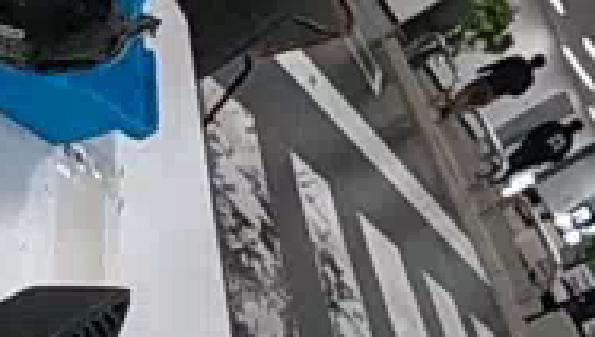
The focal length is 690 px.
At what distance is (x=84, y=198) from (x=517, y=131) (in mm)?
6872

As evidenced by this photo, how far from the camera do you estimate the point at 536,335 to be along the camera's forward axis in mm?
6777

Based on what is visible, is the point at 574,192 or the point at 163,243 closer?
the point at 163,243

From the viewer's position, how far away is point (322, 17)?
7.649ft

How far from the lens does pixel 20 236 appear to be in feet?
1.61

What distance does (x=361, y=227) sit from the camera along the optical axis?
13.027 ft

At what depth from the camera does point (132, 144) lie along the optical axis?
67.2cm

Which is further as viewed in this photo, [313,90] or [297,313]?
[313,90]

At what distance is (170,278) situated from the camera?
0.61 m

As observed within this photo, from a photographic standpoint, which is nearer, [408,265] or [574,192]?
[408,265]

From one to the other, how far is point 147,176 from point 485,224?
6.67 meters

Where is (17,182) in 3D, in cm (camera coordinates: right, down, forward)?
(-19.4, 0.8, 51.2)

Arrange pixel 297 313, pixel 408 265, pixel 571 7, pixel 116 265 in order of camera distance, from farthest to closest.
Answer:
pixel 571 7 → pixel 408 265 → pixel 297 313 → pixel 116 265

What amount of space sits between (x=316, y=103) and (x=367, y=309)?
5.224ft

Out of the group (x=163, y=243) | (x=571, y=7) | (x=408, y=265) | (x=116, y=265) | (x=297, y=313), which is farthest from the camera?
(x=571, y=7)

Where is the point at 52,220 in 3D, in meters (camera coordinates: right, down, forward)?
(-0.174, 0.036, 0.524)

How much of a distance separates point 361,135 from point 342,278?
2.06 m

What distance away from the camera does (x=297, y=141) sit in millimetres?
3737

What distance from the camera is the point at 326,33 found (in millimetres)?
2315

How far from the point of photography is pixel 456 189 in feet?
22.68

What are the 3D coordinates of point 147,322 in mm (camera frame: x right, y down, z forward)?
(-112, 117, 560)

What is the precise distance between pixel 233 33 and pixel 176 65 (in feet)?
2.88

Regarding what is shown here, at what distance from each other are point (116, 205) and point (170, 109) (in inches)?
7.90
